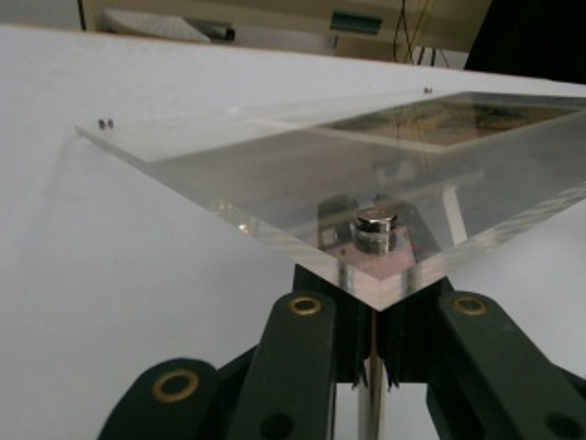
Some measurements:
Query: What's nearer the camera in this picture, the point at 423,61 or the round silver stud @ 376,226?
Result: the round silver stud @ 376,226
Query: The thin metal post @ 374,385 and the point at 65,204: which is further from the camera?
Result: the point at 65,204
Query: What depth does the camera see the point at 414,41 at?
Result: 162.8 cm
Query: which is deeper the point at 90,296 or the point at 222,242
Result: the point at 222,242
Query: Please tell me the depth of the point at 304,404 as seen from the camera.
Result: 5.2 cm
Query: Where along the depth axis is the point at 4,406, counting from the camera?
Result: 13.7 cm
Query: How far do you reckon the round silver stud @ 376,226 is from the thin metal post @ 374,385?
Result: 3.5 cm
